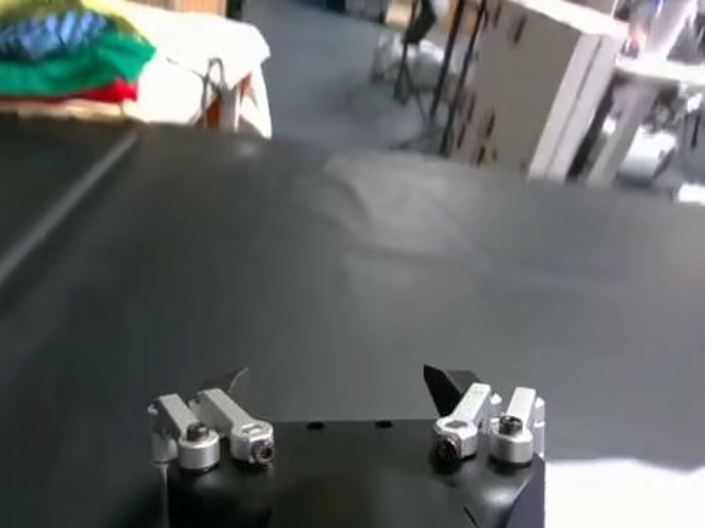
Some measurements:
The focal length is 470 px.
### which of pixel (x=375, y=287) and pixel (x=263, y=101) does the camera see from farther away
pixel (x=263, y=101)

### Figure out whether pixel (x=137, y=23) or pixel (x=530, y=131) is nearer the camera.
pixel (x=137, y=23)

### Can you tell how far pixel (x=691, y=195) is from the camera?
2070 millimetres

### Find the distance between pixel (x=691, y=195) and pixel (x=375, y=287).
2226 millimetres

